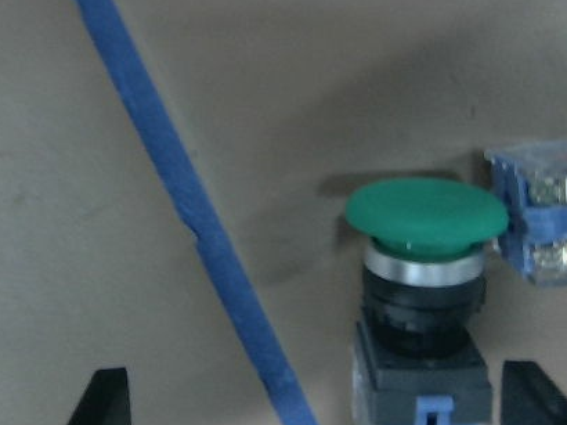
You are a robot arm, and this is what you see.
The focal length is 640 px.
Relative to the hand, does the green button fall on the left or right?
right
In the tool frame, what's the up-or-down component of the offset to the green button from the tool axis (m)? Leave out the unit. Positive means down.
-0.043
